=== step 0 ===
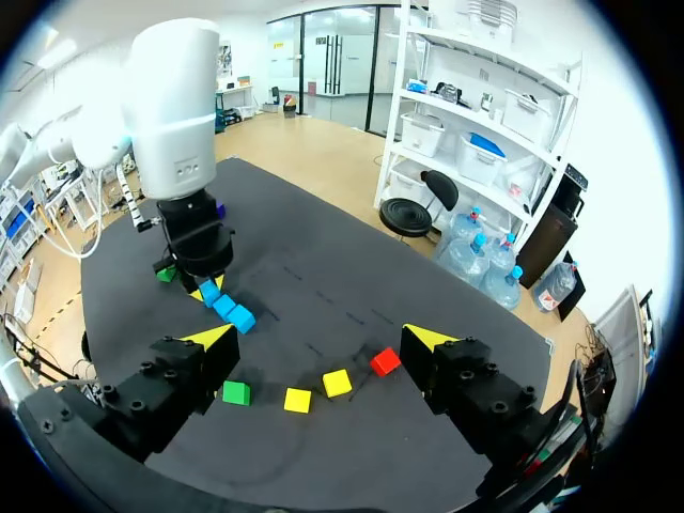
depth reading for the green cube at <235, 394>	23.3 cm
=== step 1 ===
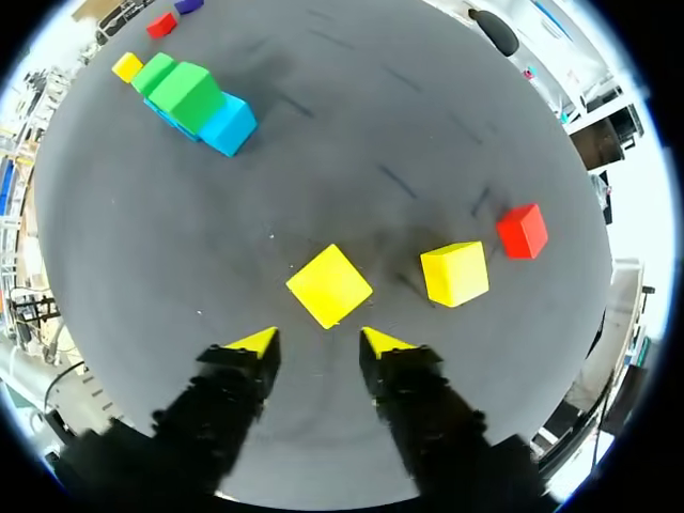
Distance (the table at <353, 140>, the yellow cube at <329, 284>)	9.5 cm
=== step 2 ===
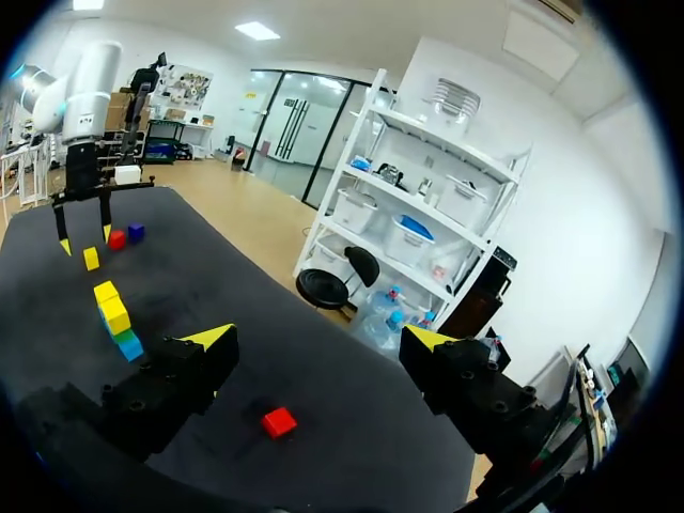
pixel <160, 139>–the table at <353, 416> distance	427.6 cm
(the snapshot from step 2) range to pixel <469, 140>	135.9 cm
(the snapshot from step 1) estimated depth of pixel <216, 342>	13.3 cm
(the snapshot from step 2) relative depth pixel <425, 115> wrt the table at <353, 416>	88.5 cm
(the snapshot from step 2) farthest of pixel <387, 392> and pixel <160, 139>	pixel <160, 139>
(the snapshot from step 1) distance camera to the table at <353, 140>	13.6 cm
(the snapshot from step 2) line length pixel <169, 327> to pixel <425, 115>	157.9 cm
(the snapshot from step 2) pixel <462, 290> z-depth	122.4 cm
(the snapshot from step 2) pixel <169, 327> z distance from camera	27.7 cm
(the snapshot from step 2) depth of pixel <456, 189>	113.9 cm
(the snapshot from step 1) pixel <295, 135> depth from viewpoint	13.6 cm
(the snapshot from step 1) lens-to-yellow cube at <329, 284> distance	10.4 cm
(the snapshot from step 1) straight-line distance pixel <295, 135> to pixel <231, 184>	5.3 cm
